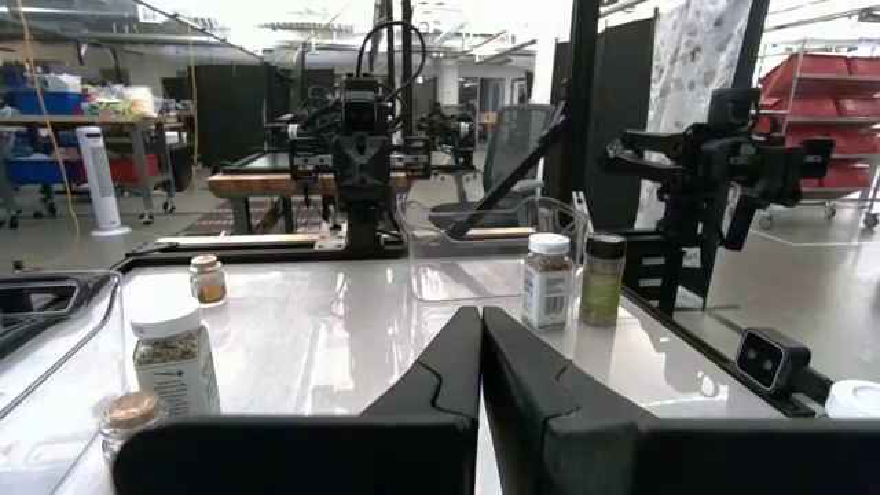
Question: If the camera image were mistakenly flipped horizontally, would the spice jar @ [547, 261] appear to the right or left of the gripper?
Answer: left

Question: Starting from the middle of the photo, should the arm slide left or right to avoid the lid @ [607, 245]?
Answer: left

